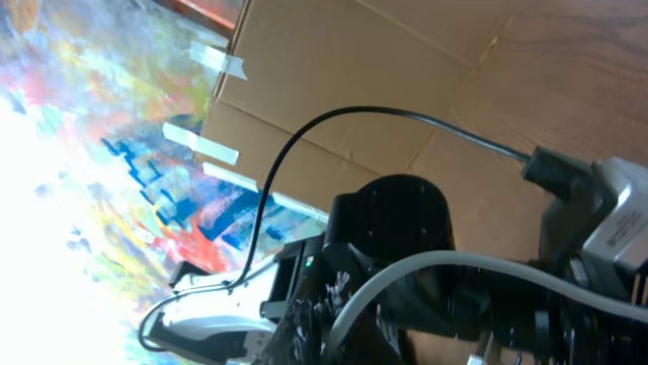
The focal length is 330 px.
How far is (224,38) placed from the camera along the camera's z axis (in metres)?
0.85

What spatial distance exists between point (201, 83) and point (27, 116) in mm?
542

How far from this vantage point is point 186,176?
3.422 feet

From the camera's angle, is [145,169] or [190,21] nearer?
[190,21]

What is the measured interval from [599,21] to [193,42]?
86.4 centimetres

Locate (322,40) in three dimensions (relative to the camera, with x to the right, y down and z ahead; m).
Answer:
(0.004, -0.362, 0.842)

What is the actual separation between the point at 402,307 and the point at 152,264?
123.0 centimetres

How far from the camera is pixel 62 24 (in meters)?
0.85

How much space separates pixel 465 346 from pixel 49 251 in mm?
1360

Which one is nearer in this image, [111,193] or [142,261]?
[111,193]

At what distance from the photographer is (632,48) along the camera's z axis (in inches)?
18.59

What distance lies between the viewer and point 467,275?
8.10 inches

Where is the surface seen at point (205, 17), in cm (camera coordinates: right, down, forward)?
(-29.4, -41.4, 82.8)

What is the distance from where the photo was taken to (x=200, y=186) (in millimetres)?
1058

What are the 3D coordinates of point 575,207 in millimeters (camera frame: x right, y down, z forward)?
(138, 14, 176)

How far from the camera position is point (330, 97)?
2.996 feet

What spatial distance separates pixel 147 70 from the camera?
0.89 metres

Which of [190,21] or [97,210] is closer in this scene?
[190,21]

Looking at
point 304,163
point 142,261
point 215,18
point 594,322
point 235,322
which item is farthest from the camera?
point 142,261

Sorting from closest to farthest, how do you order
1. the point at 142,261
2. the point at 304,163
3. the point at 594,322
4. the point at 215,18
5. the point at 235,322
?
the point at 594,322 < the point at 235,322 < the point at 215,18 < the point at 304,163 < the point at 142,261

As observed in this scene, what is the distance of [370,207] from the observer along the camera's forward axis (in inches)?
7.51

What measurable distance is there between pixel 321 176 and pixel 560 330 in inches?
34.22

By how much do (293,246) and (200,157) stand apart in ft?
2.66
